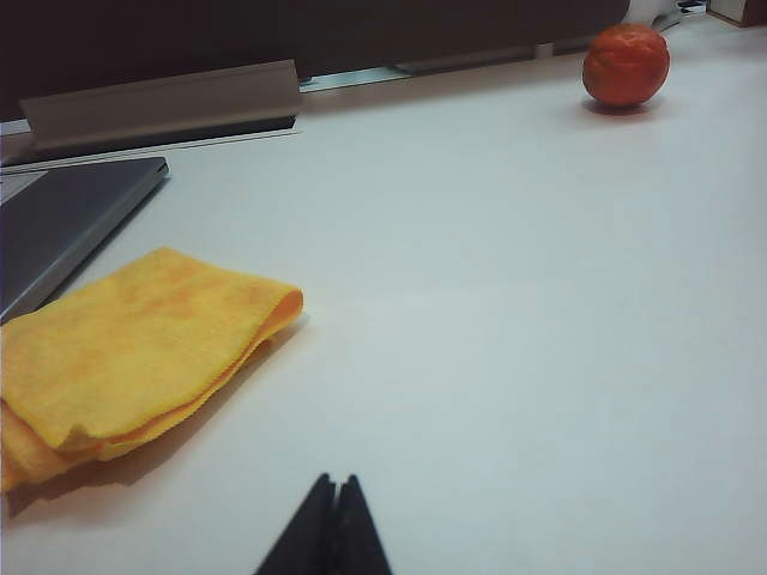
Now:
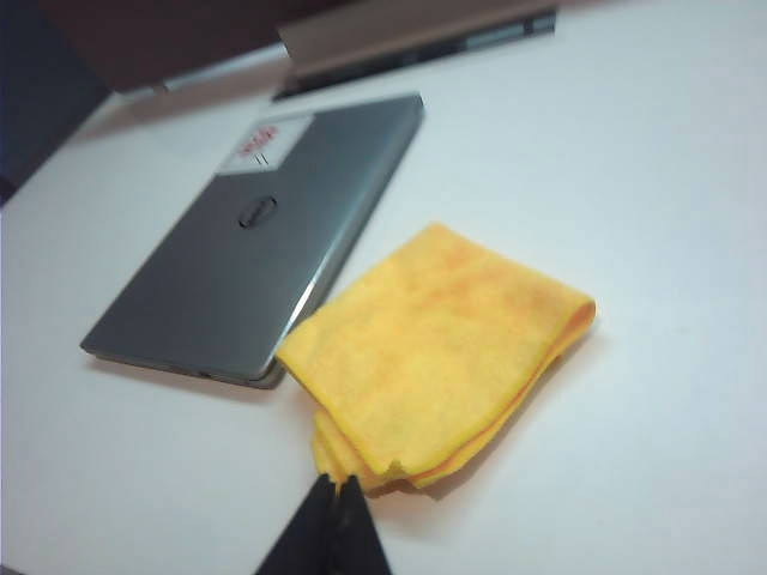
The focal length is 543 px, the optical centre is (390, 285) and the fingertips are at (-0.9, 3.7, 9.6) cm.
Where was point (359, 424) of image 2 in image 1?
[41, 408]
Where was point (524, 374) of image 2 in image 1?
[233, 354]
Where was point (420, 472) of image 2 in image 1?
[107, 436]
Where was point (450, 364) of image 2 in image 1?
[159, 357]
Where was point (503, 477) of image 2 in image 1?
[203, 453]
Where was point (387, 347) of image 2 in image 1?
[91, 346]
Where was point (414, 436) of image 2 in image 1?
[106, 414]
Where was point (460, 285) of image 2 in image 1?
[182, 294]
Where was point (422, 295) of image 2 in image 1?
[141, 304]
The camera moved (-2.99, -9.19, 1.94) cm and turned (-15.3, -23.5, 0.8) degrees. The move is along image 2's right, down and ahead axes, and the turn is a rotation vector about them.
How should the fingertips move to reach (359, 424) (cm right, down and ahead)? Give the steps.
Same point in image 1: (41, 408)
Lens distortion: small
Corrected for the turn = (41, 408) rotated by (15.3, 23.5, -0.8) degrees = (307, 255)
Parallax in y = 255 − 424 = -169 px
Pixels from centre = 255 − 285 = -30 px
Depth = (focal length × move down − pixels from centre × move ahead) ÷ parallax = (543 × (-9.19) − (-30) × 1.94) ÷ (-169) = (-4990.17 − (-58.2)) ÷ (-169) = -4931.97 ÷ (-169) = 29.2 cm
Right of the camera = (x − centre x) × depth ÷ focal length = (359 − 390) × 29.2 ÷ 543 = -1.7 cm
Down from the camera = (y − centre y) × depth ÷ focal length = (424 − 285) × 29.2 ÷ 543 = 7.5 cm
Offset = (right, down, depth) − fingertips = (-1.7, 7.5, 29.2) − (-0.9, 3.7, 9.6) = (-0.8, 3.8, 19.6) cm
Between the fingers? no
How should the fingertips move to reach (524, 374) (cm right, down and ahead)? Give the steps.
Same point in image 1: (233, 354)
Lens distortion: small
Corrected for the turn = (233, 354) rotated by (15.3, 23.5, -0.8) degrees = (461, 207)
Parallax in y = 207 − 374 = -167 px
Pixels from centre = 207 − 285 = -78 px
Depth = (focal length × move down − pixels from centre × move ahead) ÷ parallax = (543 × (-9.19) − (-78) × 1.94) ÷ (-167) = (-4990.17 − (-151.32)) ÷ (-167) = -4838.85 ÷ (-167) = 29.0 cm
Right of the camera = (x − centre x) × depth ÷ focal length = (524 − 390) × 29.0 ÷ 543 = 7.2 cm
Down from the camera = (y − centre y) × depth ÷ focal length = (374 − 285) × 29.0 ÷ 543 = 4.8 cm
Offset = (right, down, depth) − fingertips = (7.2, 4.8, 29.0) − (-0.9, 3.7, 9.6) = (8.1, 1.1, 19.4) cm
Between the fingers? no
